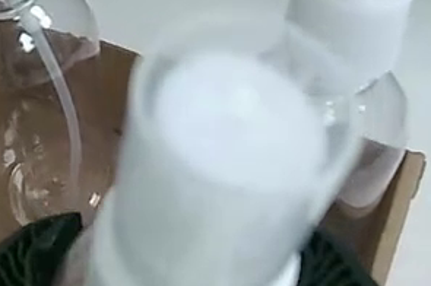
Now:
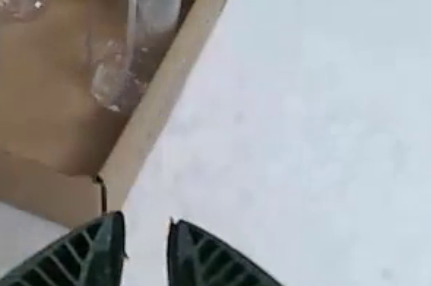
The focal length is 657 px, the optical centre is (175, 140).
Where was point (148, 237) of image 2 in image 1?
out of view
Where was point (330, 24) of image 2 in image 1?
out of view
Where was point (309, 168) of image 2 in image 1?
out of view
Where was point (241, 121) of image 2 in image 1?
out of view
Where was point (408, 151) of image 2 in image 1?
out of view
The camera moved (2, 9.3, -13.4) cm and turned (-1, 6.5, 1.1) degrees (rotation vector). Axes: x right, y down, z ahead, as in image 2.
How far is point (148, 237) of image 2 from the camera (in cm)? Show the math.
Match in image 1: out of view, so can't triangulate
Depth by eye ≈ 30.2 cm
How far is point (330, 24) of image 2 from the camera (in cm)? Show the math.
Match in image 1: out of view, so can't triangulate
Depth by eye ≈ 38.8 cm
